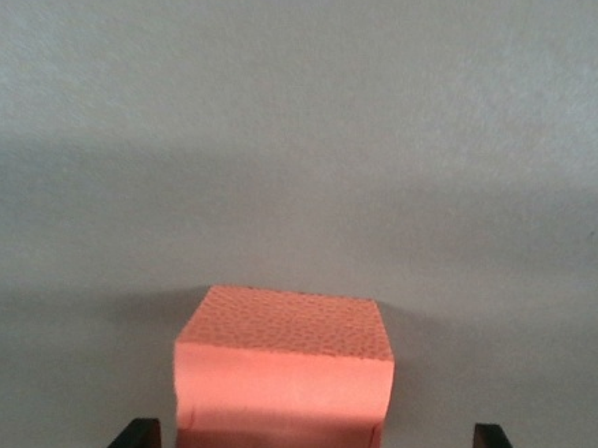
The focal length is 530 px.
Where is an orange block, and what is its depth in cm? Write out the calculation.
Position in the image: (284, 373)
Edges: (178, 416), (380, 433)
Apparent size = √((380 − 178)² + (433 − 416)²) = 203 px
Actual size ≈ 5.2 cm
Distance from the camera = focal length × actual size ÷ apparent size = 530 × 5.2 ÷ 203 = 13.6 cm
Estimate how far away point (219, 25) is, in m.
0.173
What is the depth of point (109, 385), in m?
0.195
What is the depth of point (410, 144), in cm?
18.4
